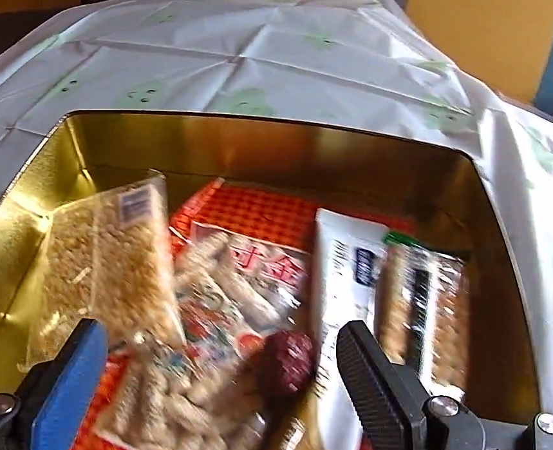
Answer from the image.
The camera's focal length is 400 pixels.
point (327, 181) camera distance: 26.1 cm
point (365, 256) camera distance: 22.3 cm
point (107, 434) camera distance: 14.6 cm
